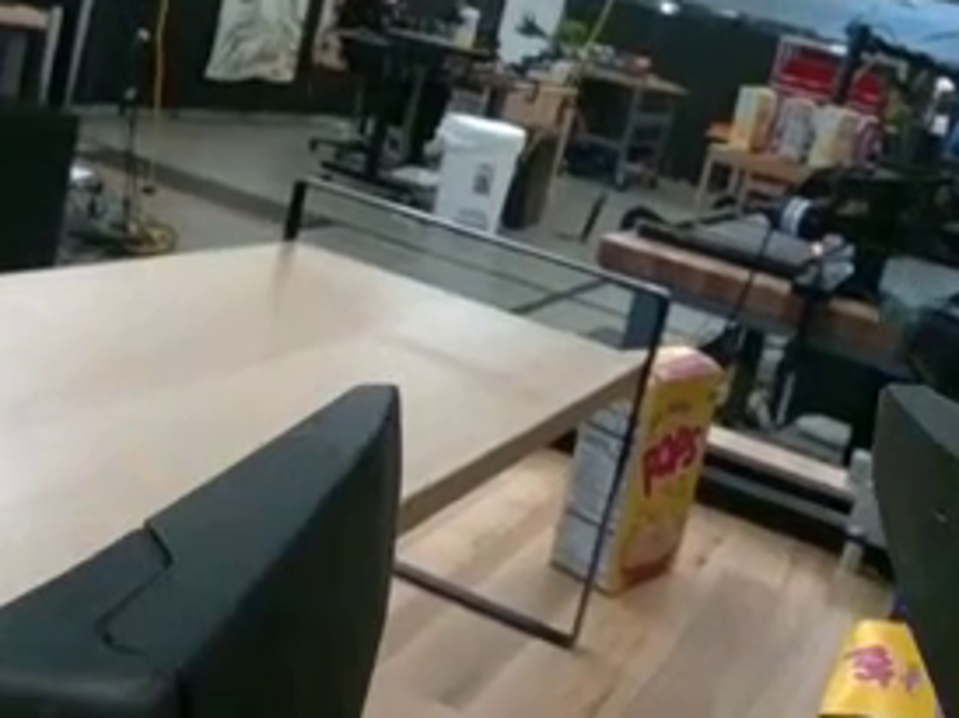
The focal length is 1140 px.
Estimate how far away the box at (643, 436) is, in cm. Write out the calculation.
Actual size ≈ 13.2 cm
Edge pixels: (609, 591), (663, 352)
Apparent size = sqrt((663 - 609)^2 + (591 - 352)^2) = 245 px
Depth = focal length * actual size / apparent size = 1140 * 13.2 / 245 = 61.4 cm
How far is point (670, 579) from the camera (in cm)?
64.7
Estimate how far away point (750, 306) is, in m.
1.825
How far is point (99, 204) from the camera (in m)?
4.315
